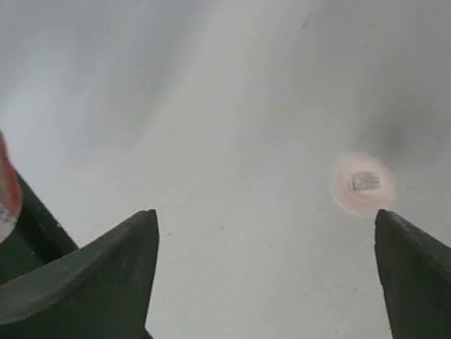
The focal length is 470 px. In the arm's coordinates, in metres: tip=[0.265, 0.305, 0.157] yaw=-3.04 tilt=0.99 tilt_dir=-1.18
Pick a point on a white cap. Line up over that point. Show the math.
White cap: at (361, 182)
Where the gripper would land: (361, 204)
Error right in the image: about 0.000 m
Error up in the image: about 0.013 m
Image right, in the arm's axes = (cos(yaw), sin(yaw)) = (cos(-3.04), sin(-3.04)) = (-0.995, -0.101)
Image up, in the arm's axes = (-sin(yaw), cos(yaw)) = (0.101, -0.995)
Move = error right * image right + error up * image up = 0.000 * (-0.995, -0.101) + 0.013 * (0.101, -0.995) = (0.001, -0.013) m
Goal = tip + move = (0.265, 0.305) + (0.001, -0.013) = (0.266, 0.292) m
Length of the move = sqrt(0.001^2 + (-0.013)^2) = 0.013 m
Lined up before moving (within 0.02 m)? 0.013 < 0.02, so yes
